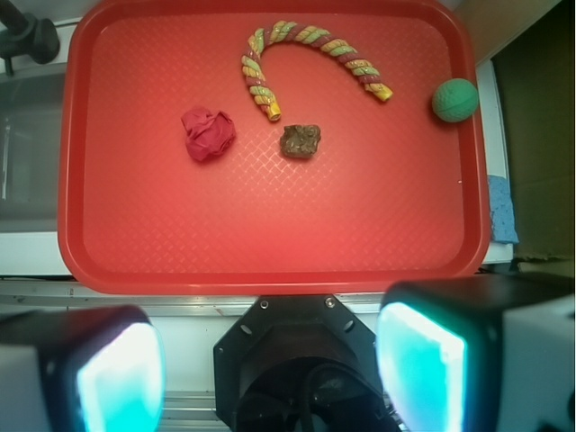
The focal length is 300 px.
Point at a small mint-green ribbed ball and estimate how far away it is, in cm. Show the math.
Position in the image: (454, 100)
Edge pixels: (432, 100), (478, 100)
Span in the image = 478 − 432 = 46 px
Real span ≈ 4.1 cm
Depth = focal length × real span / span in the image = 300 × 4.1 / 46 = 26.7 cm
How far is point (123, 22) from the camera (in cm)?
29.5
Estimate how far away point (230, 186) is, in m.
0.286
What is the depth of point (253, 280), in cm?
27.4
